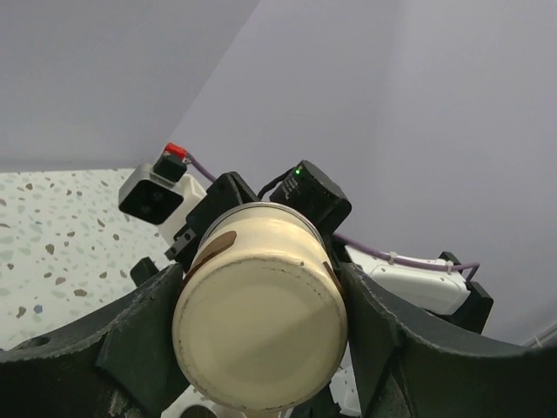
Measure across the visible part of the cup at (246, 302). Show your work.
Real size ≈ 6.0 cm
Edges: (186, 277), (345, 345)
Size in pixels = √((345 - 186)² + (345 - 277)²) = 173 px
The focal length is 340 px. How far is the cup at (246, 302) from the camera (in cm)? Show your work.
Depth = focal length × real size / size in pixels = 340 × 6.0 / 173 = 11.8 cm
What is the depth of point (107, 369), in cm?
7.5
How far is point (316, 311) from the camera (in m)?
0.115
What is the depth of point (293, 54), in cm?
84.9
